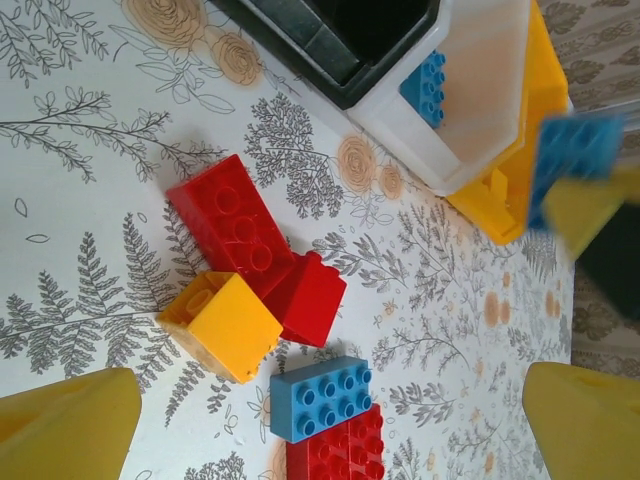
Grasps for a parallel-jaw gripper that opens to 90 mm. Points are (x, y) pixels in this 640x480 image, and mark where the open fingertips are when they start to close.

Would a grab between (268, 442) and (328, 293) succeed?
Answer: No

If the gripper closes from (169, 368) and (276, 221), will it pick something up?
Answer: Yes

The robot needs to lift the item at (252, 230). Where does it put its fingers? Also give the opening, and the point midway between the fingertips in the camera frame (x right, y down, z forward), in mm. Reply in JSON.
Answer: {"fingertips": [[174, 360], [291, 234]], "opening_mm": 89, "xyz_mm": [-42, 25, 196]}

